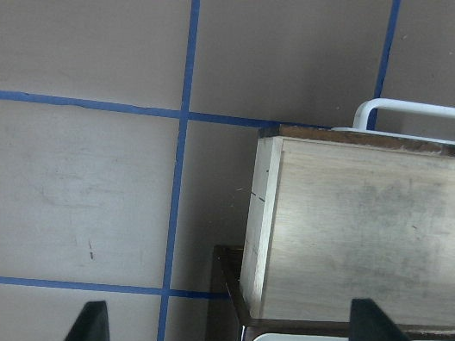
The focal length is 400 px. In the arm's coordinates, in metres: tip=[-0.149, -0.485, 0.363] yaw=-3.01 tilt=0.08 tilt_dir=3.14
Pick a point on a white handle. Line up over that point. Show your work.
White handle: pixel (385, 103)
Where the gripper would land: (192, 174)
Gap right in the picture ≈ 0.167 m
Gap up in the picture ≈ 0.081 m
Picture right, in the arm's axes = (cos(yaw), sin(yaw)) = (cos(-3.01), sin(-3.01)) = (-0.991, -0.131)
Picture up, in the arm's axes = (-sin(yaw), cos(yaw)) = (0.131, -0.991)
Move = gap right * picture right + gap up * picture up = 0.167 * (-0.991, -0.131) + 0.081 * (0.131, -0.991) = (-0.155, -0.102) m
New position = tip + move = (-0.149, -0.485) + (-0.155, -0.102) = (-0.304, -0.587) m
Length of the move = sqrt((-0.155)^2 + (-0.102)^2) = 0.186 m
Lined up to begin with (within 0.02 m)? 0.186 >= 0.02, so no
